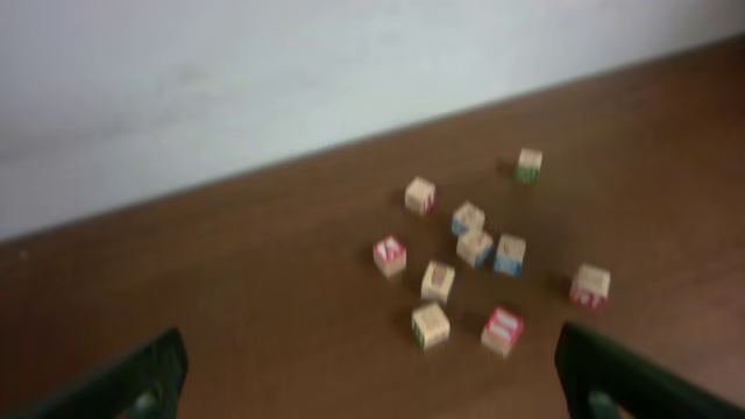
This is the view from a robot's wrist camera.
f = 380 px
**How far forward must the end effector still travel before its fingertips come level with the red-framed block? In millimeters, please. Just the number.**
223

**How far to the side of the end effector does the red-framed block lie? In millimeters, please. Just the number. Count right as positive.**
132

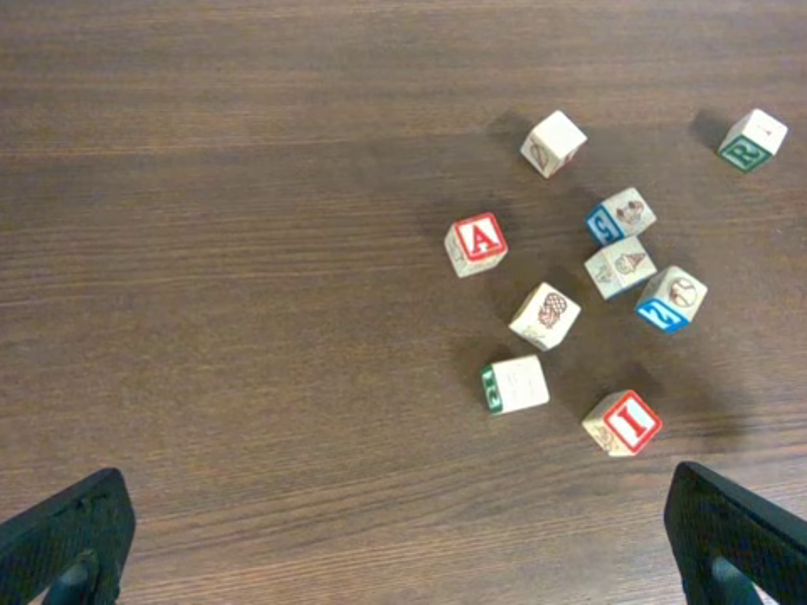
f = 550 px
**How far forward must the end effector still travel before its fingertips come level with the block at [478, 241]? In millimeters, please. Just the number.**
278

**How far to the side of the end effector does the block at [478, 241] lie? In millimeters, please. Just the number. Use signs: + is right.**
51

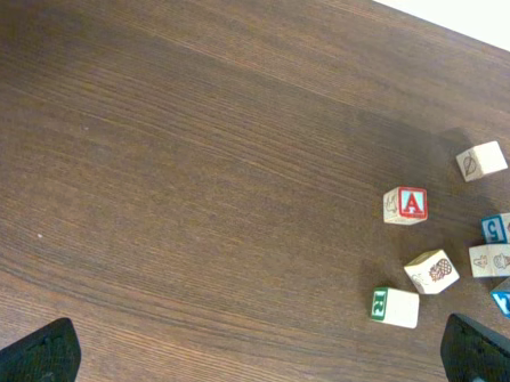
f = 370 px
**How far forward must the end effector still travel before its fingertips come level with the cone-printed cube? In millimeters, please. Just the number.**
225

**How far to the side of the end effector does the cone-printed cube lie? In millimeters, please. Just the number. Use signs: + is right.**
223

